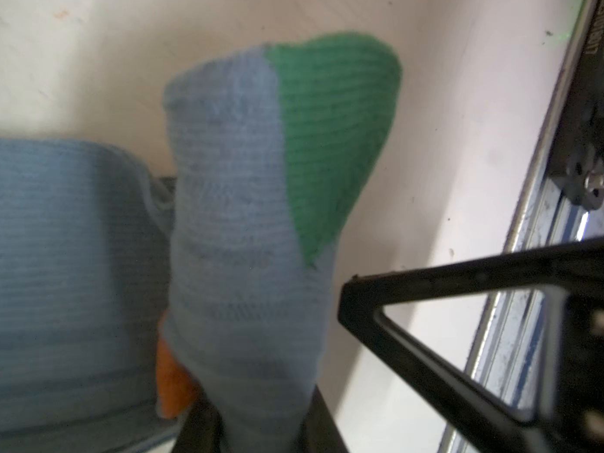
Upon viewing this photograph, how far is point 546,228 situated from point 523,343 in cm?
7.7

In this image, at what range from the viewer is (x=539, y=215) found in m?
0.219

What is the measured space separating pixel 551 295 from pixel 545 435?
0.031 metres

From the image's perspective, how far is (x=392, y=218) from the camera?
14.2 cm

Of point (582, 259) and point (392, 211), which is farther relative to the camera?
point (392, 211)

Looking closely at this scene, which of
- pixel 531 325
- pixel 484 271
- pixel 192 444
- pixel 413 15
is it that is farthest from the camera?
pixel 531 325

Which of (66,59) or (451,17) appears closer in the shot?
(66,59)

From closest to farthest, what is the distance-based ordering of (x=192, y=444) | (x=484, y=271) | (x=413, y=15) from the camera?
(x=192, y=444), (x=484, y=271), (x=413, y=15)

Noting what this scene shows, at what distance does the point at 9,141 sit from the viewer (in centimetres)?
5.9

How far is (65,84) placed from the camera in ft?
0.213

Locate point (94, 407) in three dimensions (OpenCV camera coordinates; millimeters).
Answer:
(-60, 49, 76)

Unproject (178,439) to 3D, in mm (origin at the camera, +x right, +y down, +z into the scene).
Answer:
(-28, 45, 63)

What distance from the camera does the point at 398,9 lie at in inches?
5.02

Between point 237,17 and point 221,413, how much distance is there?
0.343 ft

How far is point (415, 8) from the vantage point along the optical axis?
133mm

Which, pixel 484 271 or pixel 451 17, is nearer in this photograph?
pixel 484 271

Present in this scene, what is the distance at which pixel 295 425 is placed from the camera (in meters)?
0.067

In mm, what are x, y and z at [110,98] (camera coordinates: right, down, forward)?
(-52, -32, 71)

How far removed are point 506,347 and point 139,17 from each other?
10.34 inches

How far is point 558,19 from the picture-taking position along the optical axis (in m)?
0.204

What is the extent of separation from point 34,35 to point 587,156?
29.6 centimetres

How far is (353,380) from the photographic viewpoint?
14.3 centimetres

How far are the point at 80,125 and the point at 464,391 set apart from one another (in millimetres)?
125
